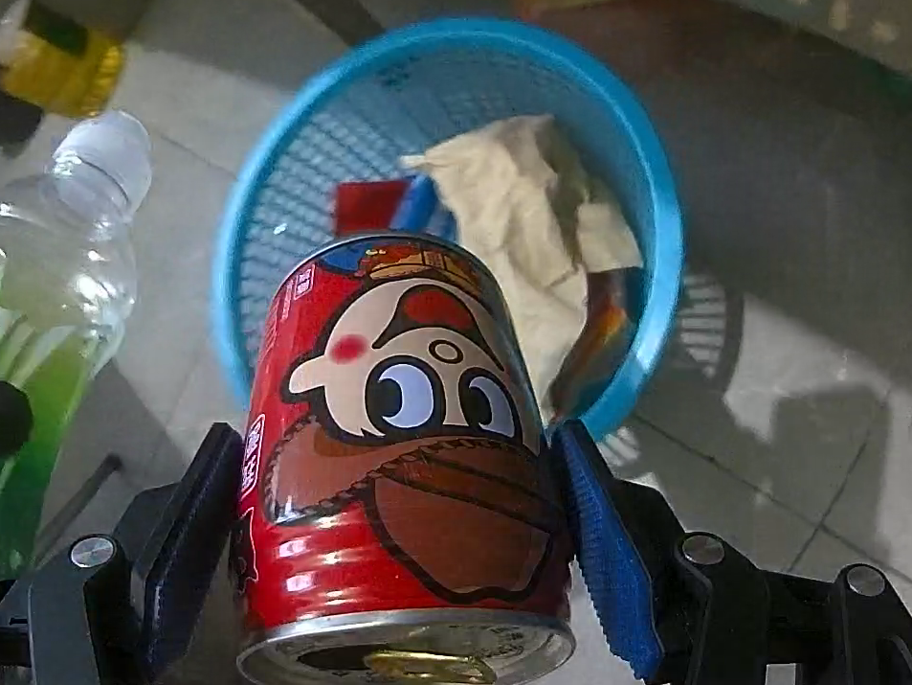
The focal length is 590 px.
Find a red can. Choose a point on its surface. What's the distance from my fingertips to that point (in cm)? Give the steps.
Where the fingertips would meet: at (408, 453), depth ≈ 12.9 cm
Red can: at (400, 548), depth ≈ 7.7 cm
Forward = object depth - fingertip depth = 7.7 - 12.9 = -5.2 cm
Right of the fingertips ≈ -0.2 cm
Down from the fingertips ≈ 0.0 cm
Distance = sqrt(forward^2 + right^2 + down^2) = sqrt((-5.2)^2 + (-0.2)^2 + 0.0^2) = 5.2 cm
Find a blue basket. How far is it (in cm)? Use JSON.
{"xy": [422, 85], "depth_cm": 32.7}
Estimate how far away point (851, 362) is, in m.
0.33
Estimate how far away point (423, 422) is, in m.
0.09
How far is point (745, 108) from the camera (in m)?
0.39
